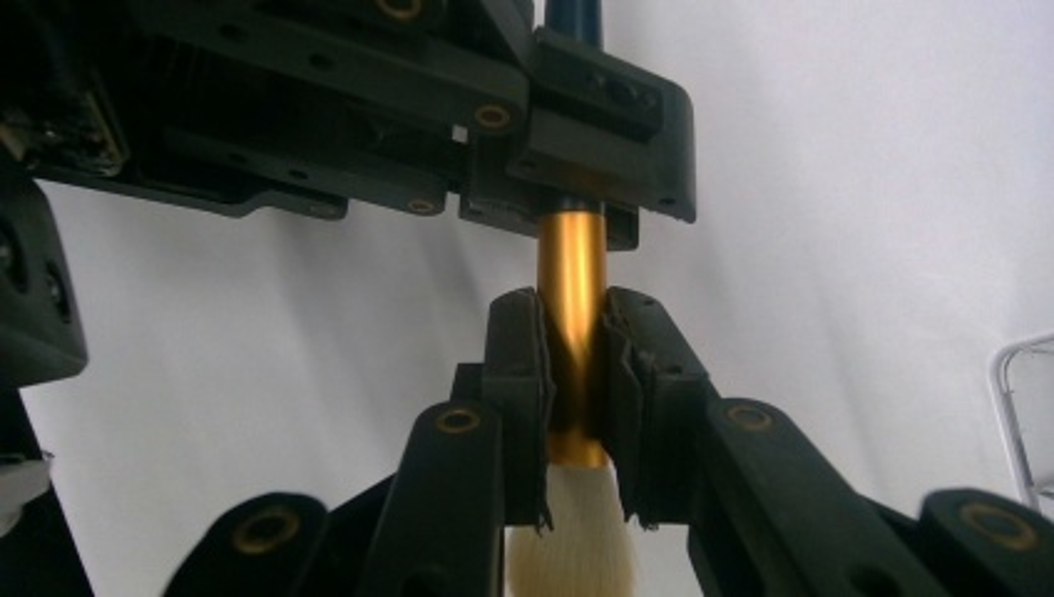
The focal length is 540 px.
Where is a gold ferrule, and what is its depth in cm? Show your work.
Location: (572, 269)
Edges: (571, 212), (571, 463)
Apparent size = 463 − 212 = 251 px
Physical size ≈ 4.0 cm
Depth = focal length × physical size ÷ apparent size = 540 × 4.0 ÷ 251 = 8.6 cm
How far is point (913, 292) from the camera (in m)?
0.167
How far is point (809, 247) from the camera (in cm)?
16.5
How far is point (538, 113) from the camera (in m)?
0.083
